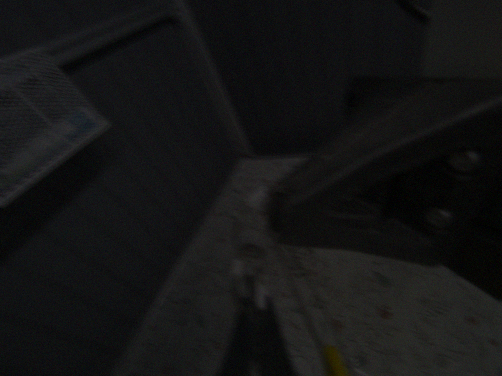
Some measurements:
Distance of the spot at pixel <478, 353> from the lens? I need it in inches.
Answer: The distance from the camera to the spot at pixel <478, 353> is 10.4 inches.
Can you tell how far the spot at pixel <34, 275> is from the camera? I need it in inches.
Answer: The camera's distance to the spot at pixel <34, 275> comes out to 14.1 inches.
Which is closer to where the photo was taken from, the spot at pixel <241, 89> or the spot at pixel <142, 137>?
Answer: Between the spot at pixel <241, 89> and the spot at pixel <142, 137>, the one more in the foreground is the spot at pixel <142, 137>.
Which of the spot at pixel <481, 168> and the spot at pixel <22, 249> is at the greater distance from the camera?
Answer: Of the spot at pixel <481, 168> and the spot at pixel <22, 249>, the more distant from the viewpoint is the spot at pixel <22, 249>.
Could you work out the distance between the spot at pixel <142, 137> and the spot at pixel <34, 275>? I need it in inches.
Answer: The spot at pixel <142, 137> and the spot at pixel <34, 275> sit about 12.1 inches from each other.
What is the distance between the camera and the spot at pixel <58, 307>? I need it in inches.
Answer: In this image, the depth of the spot at pixel <58, 307> is roughly 15.2 inches.
